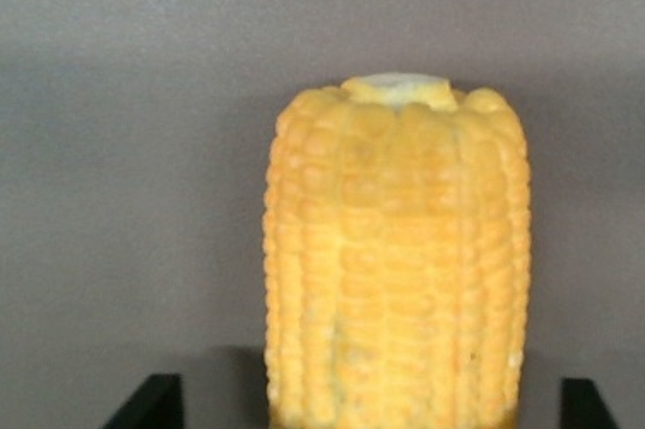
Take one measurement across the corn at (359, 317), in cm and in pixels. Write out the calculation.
Physical size ~ 4.7 cm
Edges: (267, 317), (524, 317)
Size in pixels = 524 - 267 = 257 px
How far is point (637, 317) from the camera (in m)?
0.16
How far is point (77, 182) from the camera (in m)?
0.15
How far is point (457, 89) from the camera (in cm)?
13.3
